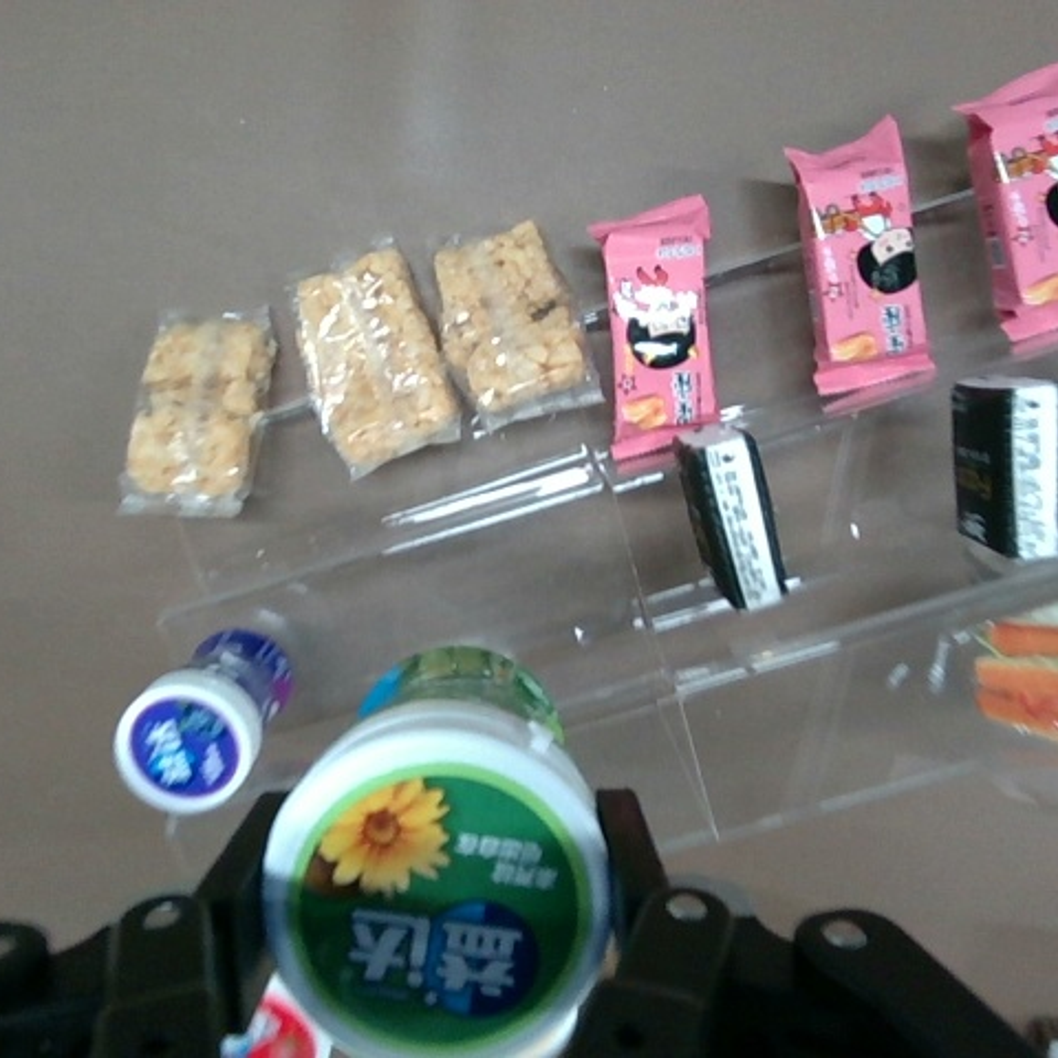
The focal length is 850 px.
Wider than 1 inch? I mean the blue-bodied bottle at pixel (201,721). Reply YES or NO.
YES
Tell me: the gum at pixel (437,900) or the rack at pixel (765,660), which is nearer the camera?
The gum.
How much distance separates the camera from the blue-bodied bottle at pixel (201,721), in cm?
Looks like 34.0 centimetres.
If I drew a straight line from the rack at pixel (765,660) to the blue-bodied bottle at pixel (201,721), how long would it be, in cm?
Approximately 32.2 centimetres.
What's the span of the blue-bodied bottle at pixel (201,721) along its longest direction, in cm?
close to 9.6 centimetres
